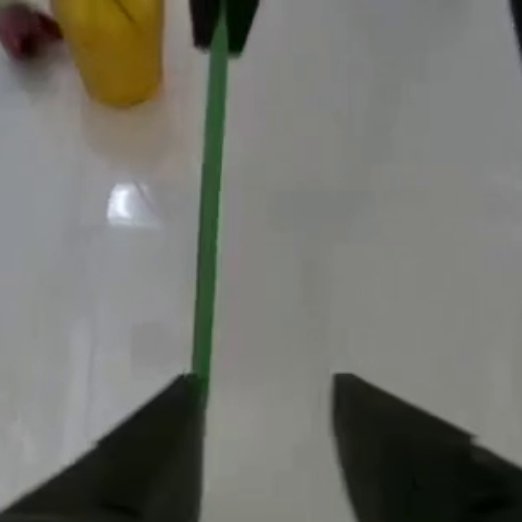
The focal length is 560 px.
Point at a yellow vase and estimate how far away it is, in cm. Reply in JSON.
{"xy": [96, 43], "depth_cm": 35.2}
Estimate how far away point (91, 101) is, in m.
0.412
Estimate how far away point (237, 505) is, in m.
0.319
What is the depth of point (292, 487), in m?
0.324
